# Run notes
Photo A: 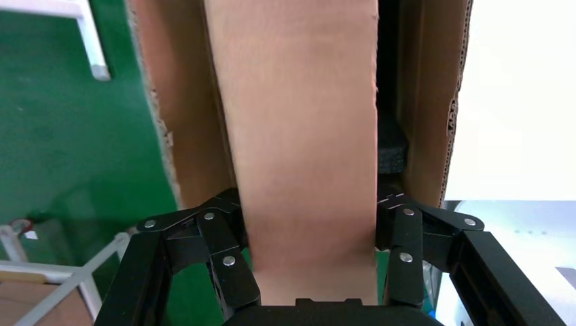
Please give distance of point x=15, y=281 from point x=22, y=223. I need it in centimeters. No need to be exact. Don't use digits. forty-seven centimetres
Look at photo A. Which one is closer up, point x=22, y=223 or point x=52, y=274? point x=52, y=274
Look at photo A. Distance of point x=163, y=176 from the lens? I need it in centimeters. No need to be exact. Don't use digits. one hundred fifteen centimetres
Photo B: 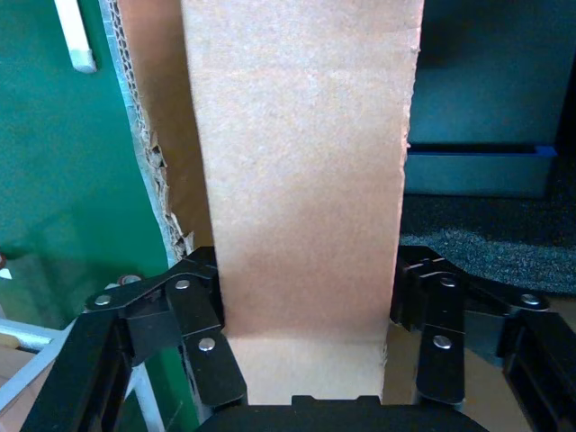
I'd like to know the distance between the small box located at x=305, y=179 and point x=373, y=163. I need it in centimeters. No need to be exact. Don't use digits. two centimetres
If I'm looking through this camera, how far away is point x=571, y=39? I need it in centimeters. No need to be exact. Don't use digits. thirty centimetres
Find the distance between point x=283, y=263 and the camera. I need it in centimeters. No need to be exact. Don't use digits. twelve centimetres
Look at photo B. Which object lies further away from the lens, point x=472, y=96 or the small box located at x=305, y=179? point x=472, y=96
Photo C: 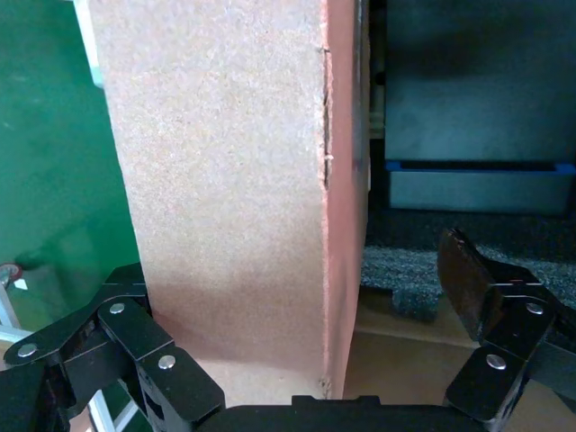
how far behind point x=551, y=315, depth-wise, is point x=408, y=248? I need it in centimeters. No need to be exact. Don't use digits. twenty-two centimetres
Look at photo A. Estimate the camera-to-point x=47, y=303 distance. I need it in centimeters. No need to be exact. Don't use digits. ninety-four centimetres
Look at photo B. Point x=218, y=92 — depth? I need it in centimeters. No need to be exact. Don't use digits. ten centimetres
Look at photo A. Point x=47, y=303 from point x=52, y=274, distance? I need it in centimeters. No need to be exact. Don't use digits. fifteen centimetres
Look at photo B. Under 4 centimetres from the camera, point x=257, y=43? no
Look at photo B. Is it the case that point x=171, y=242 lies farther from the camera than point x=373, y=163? yes
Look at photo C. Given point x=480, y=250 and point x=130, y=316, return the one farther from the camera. point x=480, y=250
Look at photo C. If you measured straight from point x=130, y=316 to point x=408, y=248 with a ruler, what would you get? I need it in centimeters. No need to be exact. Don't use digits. twenty-six centimetres
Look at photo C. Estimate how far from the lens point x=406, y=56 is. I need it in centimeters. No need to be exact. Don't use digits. thirty-four centimetres
